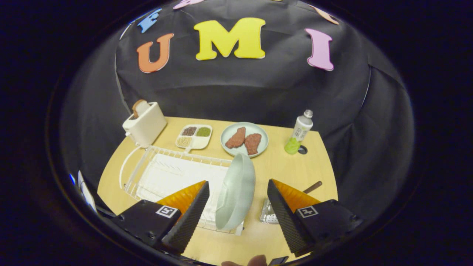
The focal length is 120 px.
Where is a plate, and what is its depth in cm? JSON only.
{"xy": [253, 128], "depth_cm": 55.5}
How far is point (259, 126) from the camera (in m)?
0.60
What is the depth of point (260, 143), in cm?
49.0
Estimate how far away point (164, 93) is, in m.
0.60
